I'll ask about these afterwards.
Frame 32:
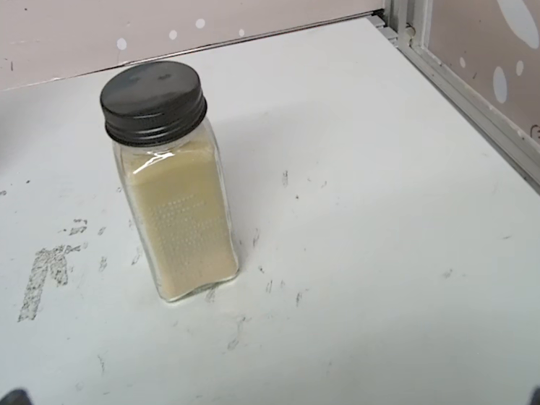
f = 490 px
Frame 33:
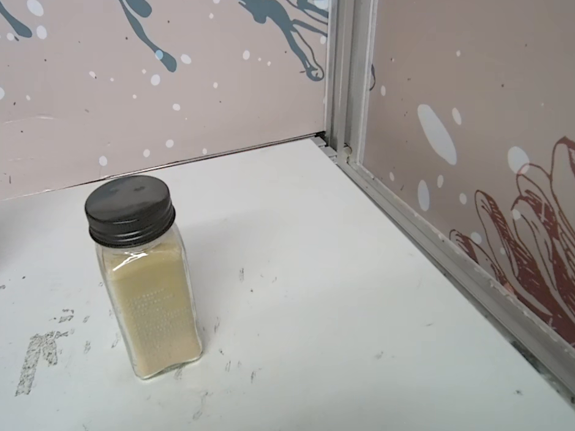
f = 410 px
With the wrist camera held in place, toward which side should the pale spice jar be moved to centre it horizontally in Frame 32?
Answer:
right
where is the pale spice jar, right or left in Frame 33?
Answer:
left
